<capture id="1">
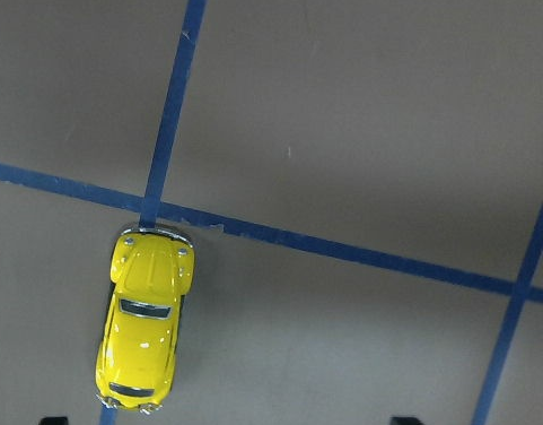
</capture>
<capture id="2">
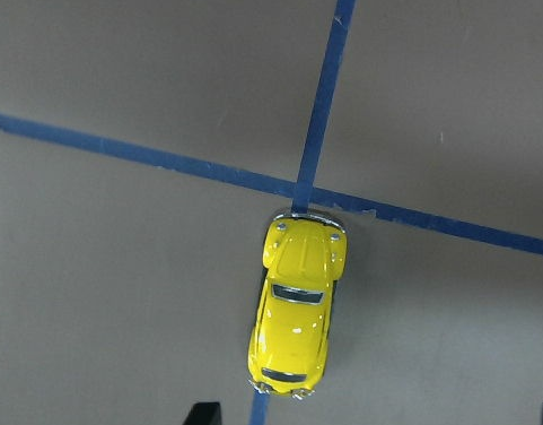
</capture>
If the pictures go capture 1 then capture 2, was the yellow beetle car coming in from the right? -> no
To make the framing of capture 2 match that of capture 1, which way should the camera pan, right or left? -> right
